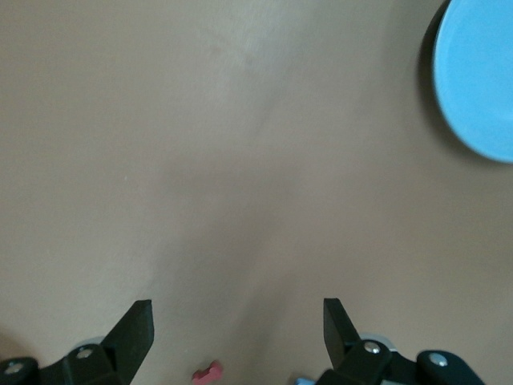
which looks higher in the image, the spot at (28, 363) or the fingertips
the fingertips
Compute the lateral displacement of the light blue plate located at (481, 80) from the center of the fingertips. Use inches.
right by 9.2 inches
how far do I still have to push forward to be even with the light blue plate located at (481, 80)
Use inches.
6.2 inches
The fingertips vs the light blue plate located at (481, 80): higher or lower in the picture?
lower
